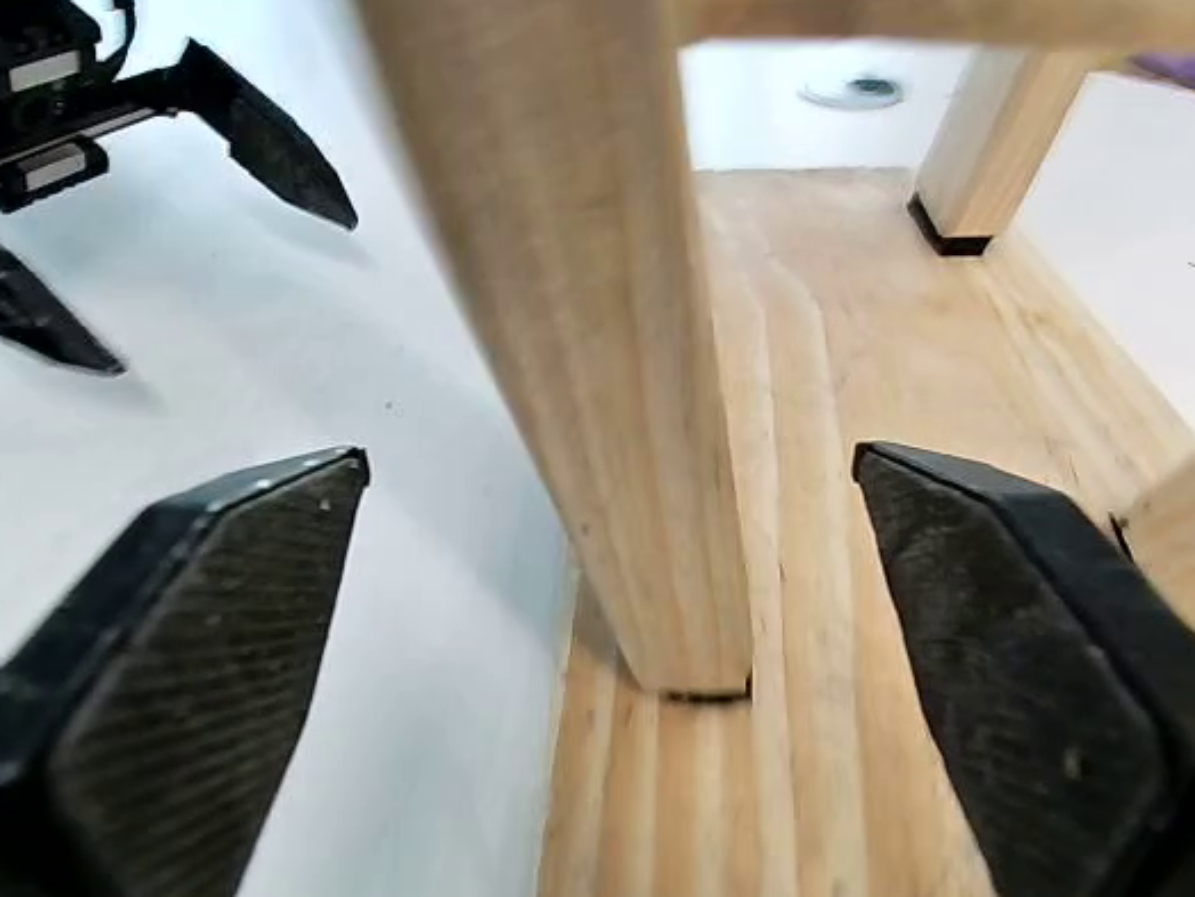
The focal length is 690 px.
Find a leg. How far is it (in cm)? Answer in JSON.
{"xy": [1013, 99], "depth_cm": 22.2}
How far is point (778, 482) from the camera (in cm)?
18.0
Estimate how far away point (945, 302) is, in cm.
23.2
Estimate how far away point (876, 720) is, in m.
0.13
